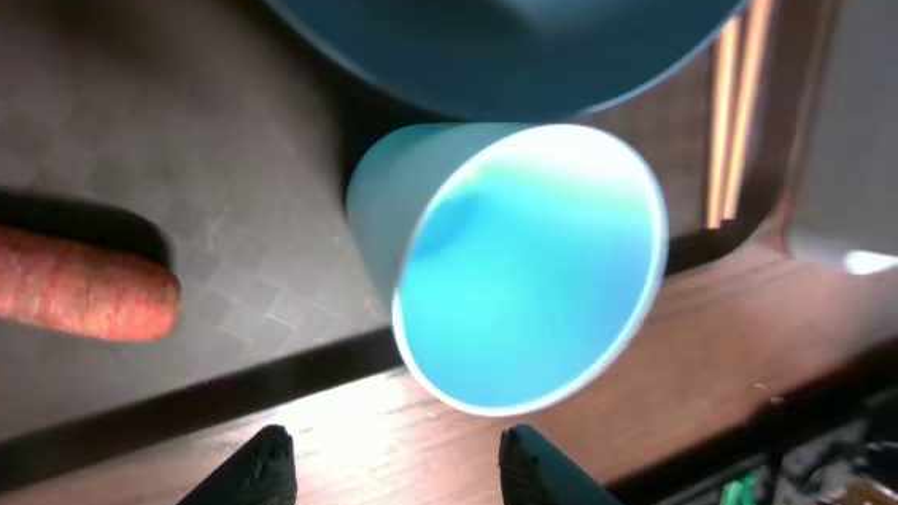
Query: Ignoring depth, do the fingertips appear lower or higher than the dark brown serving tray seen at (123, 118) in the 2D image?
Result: lower
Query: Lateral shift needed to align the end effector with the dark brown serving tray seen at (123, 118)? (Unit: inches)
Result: left by 3.2 inches
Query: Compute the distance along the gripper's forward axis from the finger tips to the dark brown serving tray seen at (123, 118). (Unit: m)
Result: 0.091 meters
